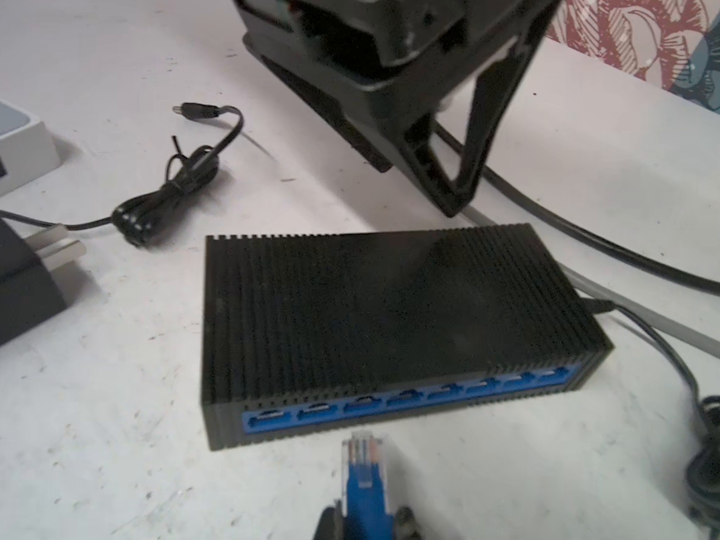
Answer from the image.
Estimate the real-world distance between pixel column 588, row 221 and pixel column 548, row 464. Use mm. 156 mm.
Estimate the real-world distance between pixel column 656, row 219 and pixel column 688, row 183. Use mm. 71 mm.
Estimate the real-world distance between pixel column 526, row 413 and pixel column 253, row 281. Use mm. 111 mm.
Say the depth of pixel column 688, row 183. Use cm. 29.6 cm.
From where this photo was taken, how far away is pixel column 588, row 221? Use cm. 24.4 cm.
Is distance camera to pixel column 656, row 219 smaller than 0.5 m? Yes.
